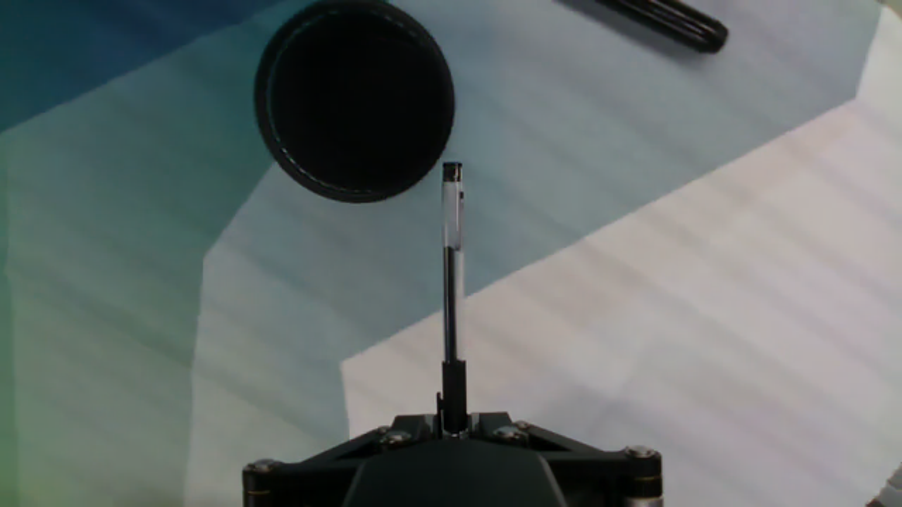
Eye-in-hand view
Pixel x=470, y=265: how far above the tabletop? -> 0mm
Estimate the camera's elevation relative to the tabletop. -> 395mm
